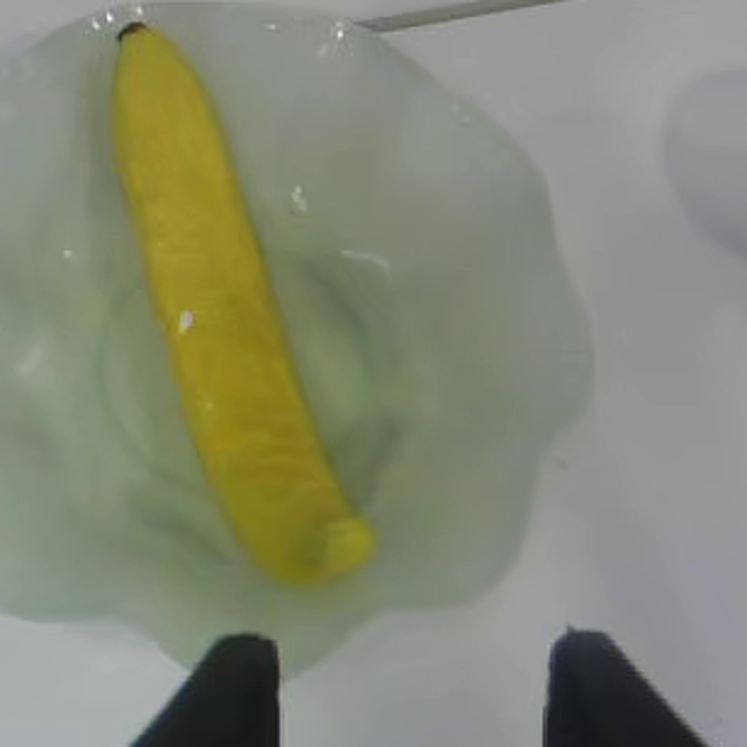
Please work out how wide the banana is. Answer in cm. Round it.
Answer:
Side to side, the width of the banana is about 4 cm.
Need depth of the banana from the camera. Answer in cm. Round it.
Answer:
The banana has a depth from the camera of 34 cm.
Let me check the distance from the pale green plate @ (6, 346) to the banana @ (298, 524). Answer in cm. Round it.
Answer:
The actual distance between the pale green plate @ (6, 346) and the banana @ (298, 524) is close to 12 cm.
